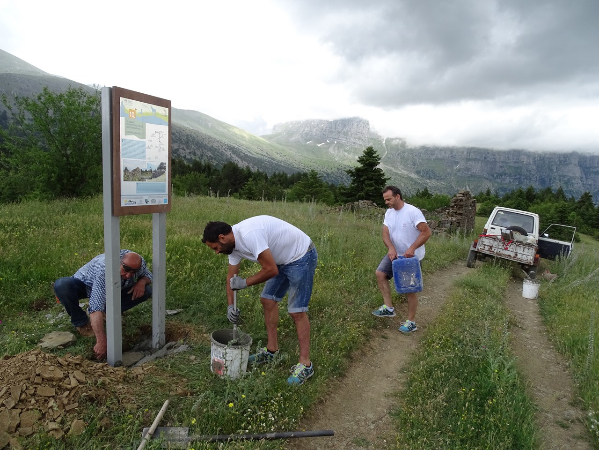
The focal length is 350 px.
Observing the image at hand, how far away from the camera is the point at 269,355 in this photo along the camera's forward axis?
3822 mm

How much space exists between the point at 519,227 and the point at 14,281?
12658mm

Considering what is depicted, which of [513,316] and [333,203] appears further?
[333,203]

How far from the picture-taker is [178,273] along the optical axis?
218 inches

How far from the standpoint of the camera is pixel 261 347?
161 inches

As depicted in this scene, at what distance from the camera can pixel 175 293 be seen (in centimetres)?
513

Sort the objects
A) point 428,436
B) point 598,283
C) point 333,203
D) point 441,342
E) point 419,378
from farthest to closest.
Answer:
point 333,203, point 598,283, point 441,342, point 419,378, point 428,436

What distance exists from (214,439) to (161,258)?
6.43ft

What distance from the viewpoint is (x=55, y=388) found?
2.72 m

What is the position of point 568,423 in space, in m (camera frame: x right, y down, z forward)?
(2.63, 1.94, 3.47)

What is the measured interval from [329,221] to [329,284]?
6.06 metres

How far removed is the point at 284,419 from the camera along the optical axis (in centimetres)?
296

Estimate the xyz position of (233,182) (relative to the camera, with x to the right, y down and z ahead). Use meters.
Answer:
(-11.39, -7.34, 61.41)

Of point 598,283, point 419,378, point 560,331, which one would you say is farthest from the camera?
point 598,283

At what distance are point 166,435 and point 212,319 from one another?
202 centimetres

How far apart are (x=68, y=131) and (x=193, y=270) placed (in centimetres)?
1055

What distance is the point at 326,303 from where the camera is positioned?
213 inches

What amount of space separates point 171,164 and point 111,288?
135cm

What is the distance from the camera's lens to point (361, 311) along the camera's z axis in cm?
550

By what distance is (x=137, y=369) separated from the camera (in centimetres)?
331

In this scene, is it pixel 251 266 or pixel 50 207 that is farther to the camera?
pixel 50 207

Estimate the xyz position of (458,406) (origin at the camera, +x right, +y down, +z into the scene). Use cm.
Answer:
(153, 174, 341)

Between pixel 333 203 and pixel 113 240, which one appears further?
pixel 333 203
